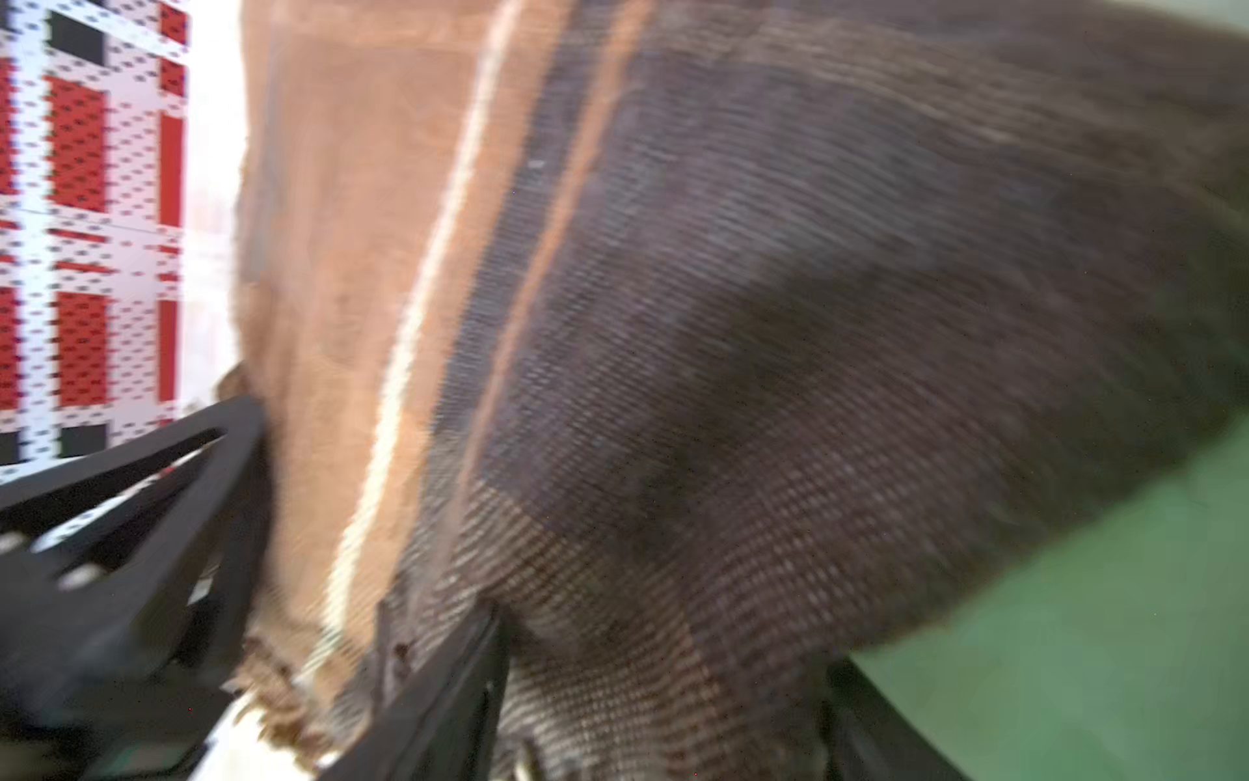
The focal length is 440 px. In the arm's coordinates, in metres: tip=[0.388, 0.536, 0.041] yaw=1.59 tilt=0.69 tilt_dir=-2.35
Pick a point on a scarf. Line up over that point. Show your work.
Scarf: at (744, 271)
Going straight down, the gripper lands at: (626, 636)
Error right in the picture ≈ 0.027 m
Error up in the picture ≈ 0.068 m
Picture right, in the arm's axes = (cos(yaw), sin(yaw)) = (cos(1.59), sin(1.59)) = (-0.019, 1.000)
Picture up, in the arm's axes = (-sin(yaw), cos(yaw)) = (-1.000, -0.019)
Move = error right × picture right + error up × picture up = 0.027 × (-0.019, 1.000) + 0.068 × (-1.000, -0.019) = (-0.069, 0.026) m
Goal = tip + move = (0.388, 0.536) + (-0.069, 0.026) = (0.319, 0.562) m
Distance to move = √((-0.069)² + 0.026²) = 0.074 m
Already lined up (within 0.02 m)? 0.074 ≥ 0.02, so no
